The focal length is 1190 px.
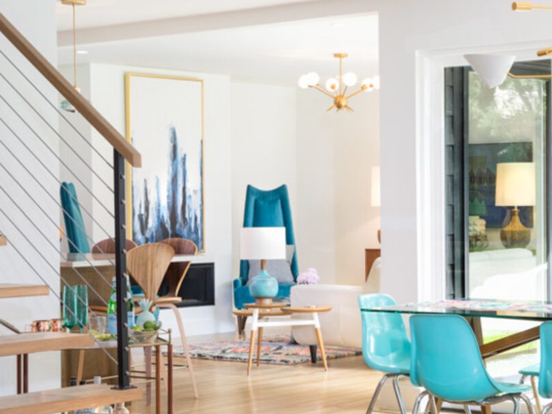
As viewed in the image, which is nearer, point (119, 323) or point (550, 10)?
point (119, 323)

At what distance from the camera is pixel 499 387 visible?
202 inches

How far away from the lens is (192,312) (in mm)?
11926

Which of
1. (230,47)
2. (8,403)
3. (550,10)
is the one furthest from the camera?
(230,47)

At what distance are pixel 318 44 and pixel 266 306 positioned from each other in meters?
2.22

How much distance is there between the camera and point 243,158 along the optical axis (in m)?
13.0

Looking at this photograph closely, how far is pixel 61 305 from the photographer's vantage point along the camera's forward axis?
19.4 ft

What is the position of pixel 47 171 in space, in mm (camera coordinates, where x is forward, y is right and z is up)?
(5904, -1126, 173)

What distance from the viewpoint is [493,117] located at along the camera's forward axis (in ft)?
24.4

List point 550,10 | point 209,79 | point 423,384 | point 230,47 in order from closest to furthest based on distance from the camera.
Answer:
point 423,384, point 550,10, point 230,47, point 209,79

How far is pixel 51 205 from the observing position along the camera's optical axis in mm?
5921

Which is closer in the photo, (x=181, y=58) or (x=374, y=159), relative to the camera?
(x=181, y=58)

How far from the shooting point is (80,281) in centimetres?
815

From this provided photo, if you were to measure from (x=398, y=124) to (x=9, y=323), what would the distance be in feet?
10.00

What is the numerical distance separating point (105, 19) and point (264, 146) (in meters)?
4.56

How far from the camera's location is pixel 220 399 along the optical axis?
7875 mm

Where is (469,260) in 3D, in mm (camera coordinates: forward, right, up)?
(7535, 1232, -337)

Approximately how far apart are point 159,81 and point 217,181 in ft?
4.21

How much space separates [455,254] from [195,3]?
95.9 inches

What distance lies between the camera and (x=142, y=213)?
11.4 metres

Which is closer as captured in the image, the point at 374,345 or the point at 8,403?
the point at 8,403

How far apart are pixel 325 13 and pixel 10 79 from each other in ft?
9.20

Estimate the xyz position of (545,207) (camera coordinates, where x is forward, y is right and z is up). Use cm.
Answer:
(725, 165, 0)
